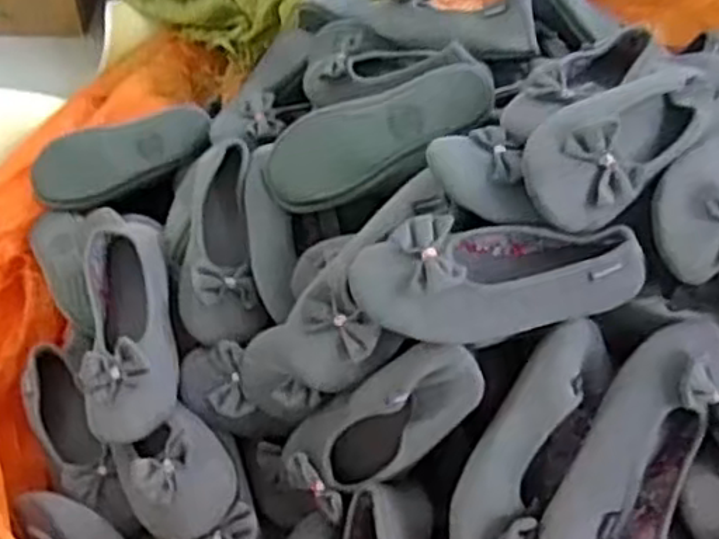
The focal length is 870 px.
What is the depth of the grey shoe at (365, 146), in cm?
87.4
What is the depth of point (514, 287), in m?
0.69
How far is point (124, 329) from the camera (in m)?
0.83
